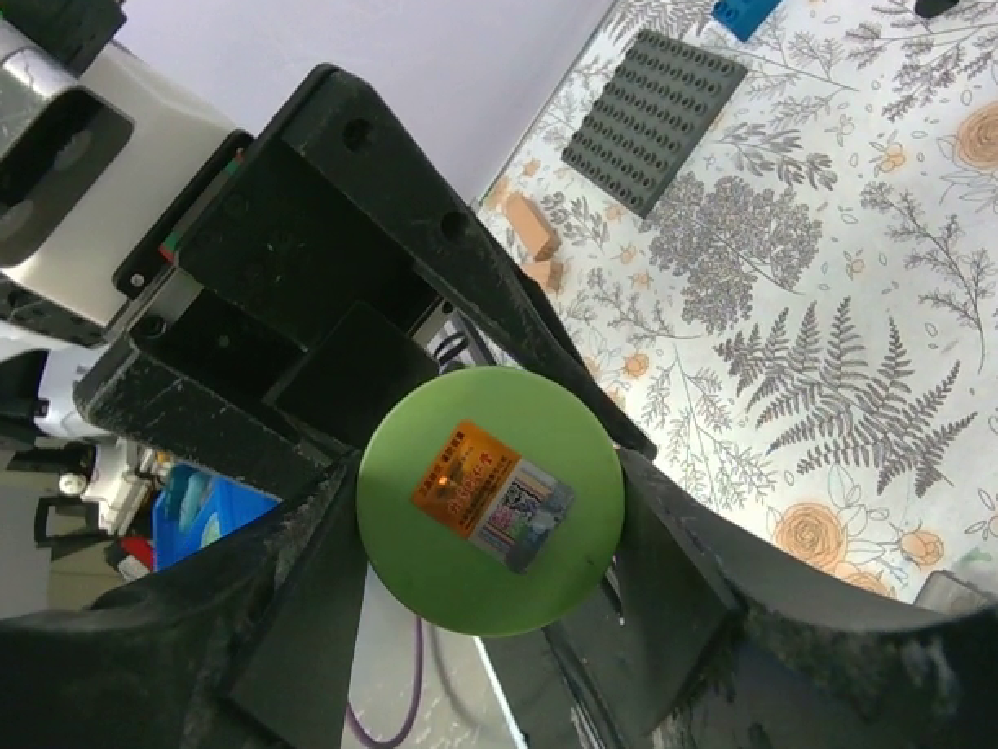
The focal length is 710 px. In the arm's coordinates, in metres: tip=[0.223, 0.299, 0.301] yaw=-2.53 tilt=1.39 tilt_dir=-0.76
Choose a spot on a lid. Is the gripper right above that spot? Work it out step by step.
Lid: pixel (488, 498)
Going straight down, the gripper lands at: (969, 586)
Error right in the picture ≈ 0.015 m, ignoring height (the point only appears left of the landing spot because of the viewpoint)
Error up in the picture ≈ -0.014 m, ignoring height (the point only appears above the landing spot because of the viewpoint)
Picture right, in the arm's axes = (cos(yaw), sin(yaw)) = (cos(-2.53), sin(-2.53)) = (-0.819, -0.574)
Picture up, in the arm's axes = (-sin(yaw), cos(yaw)) = (0.574, -0.819)
Move = error right · picture right + error up · picture up = 0.015 · (-0.819, -0.574) + (-0.014) · (0.574, -0.819) = (-0.020, 0.003) m
Target = tip + move = (0.223, 0.299) + (-0.020, 0.003) = (0.203, 0.302) m
Distance to move = √((-0.020)² + 0.003²) = 0.02022 m
Lined up (within 0.02 m)? 0.02022 ≥ 0.02, so no
